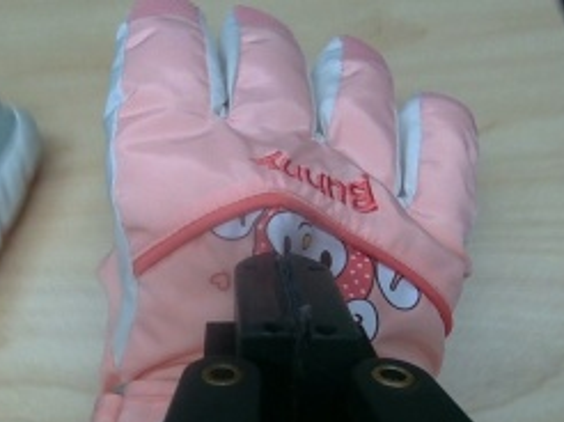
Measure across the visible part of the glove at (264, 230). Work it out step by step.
True span ≈ 9.3 cm
Edges: (114, 223), (465, 240)
Apparent span = √((465 − 114)² + (240 − 223)²) = 351 px
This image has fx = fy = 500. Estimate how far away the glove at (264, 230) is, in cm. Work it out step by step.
Depth = focal length × true span / apparent span = 500 × 9.3 / 351 = 13.2 cm
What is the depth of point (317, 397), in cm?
7.7
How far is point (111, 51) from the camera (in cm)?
25.7
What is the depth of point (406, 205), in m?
0.138
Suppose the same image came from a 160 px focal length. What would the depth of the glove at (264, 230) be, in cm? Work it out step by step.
Depth = focal length × true span / apparent span = 160 × 9.3 / 351 = 4.2 cm
